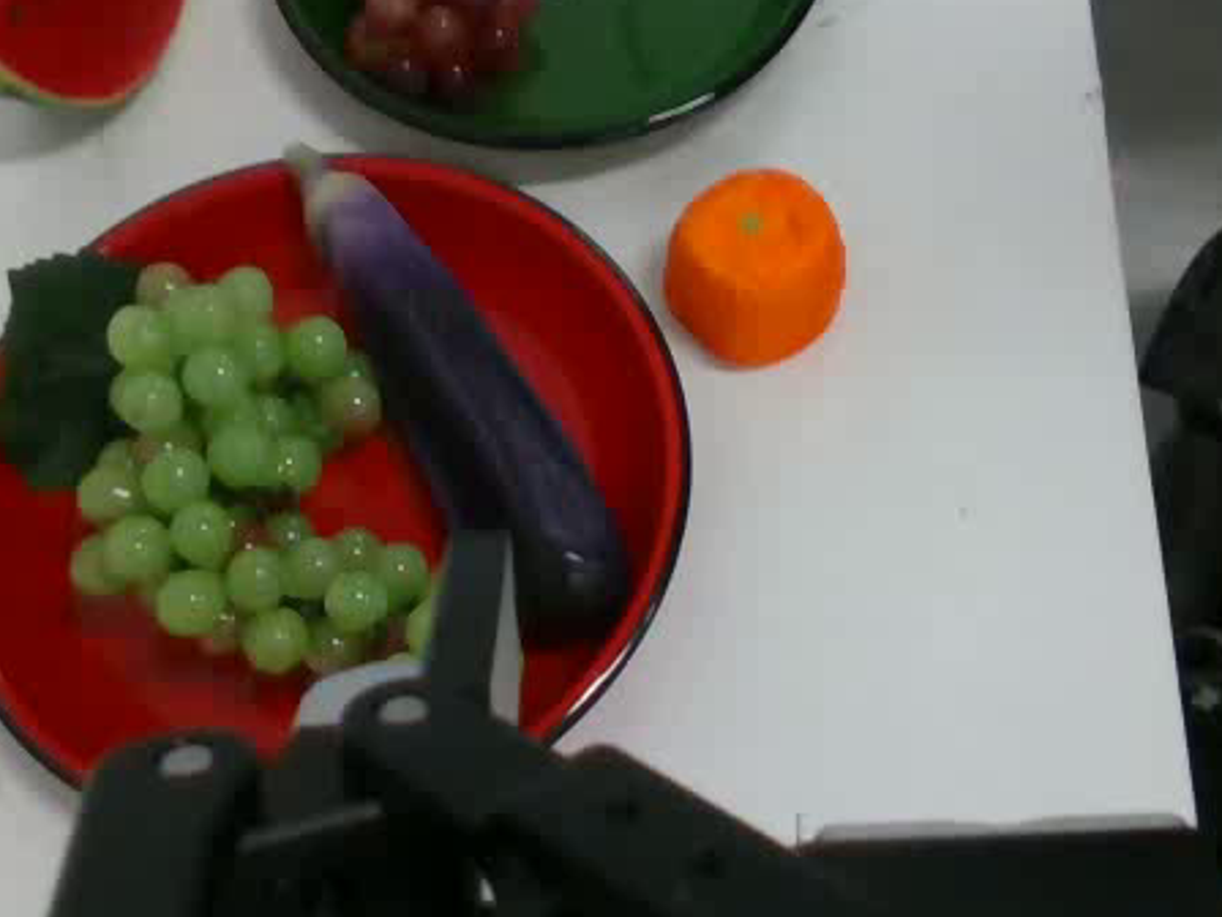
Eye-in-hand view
Question: If you stood where the camera is, facing the same way, which way, left or right, would you turn your head to look straight at the red plate at (x=80, y=678)?
Answer: Left.

Question: Loading items starting from the right side of the image, is the orange at (x=754, y=255) loaded before or after the eggplant at (x=505, y=470)?
Answer: Before.

Question: Which side of the eggplant at (x=505, y=470) is the inner side, facing the orange at (x=754, y=255), in the image, left or right?
Answer: Right.

Question: If a level laser beam moves upward across the image from its bottom, which of the orange at (x=754, y=255) or the eggplant at (x=505, y=470) does it cross first?
Answer: The eggplant.

